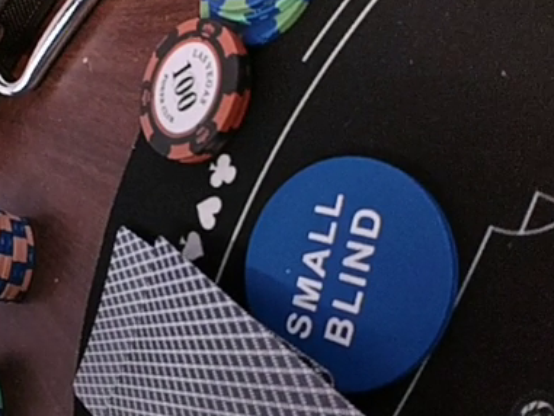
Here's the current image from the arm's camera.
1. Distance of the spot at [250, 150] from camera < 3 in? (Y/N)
N
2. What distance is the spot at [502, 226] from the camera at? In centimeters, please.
8.5
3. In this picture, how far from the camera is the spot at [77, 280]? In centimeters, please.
16.5
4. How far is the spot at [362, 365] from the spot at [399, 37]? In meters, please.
0.070
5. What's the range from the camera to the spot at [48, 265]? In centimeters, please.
17.9
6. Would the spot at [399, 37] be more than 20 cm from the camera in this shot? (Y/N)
N
